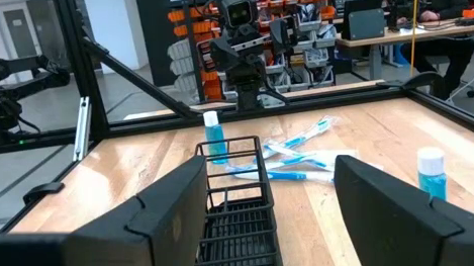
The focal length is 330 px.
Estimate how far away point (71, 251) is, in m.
0.04
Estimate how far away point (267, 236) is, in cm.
35.1
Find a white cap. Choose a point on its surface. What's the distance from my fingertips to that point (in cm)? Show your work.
Where the fingertips would meet: at (271, 166), depth ≈ 10.9 cm
White cap: at (430, 154), depth ≈ 31.1 cm
Ahead = object depth - fingertip depth = 31.1 - 10.9 = 20.2 cm
Right of the fingertips ≈ 17.2 cm
Down from the fingertips ≈ 2.3 cm
Total distance = √(ahead² + right² + down²) = √(20.2² + 17.2² + 2.3²) = 26.6 cm
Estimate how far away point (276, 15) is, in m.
2.18
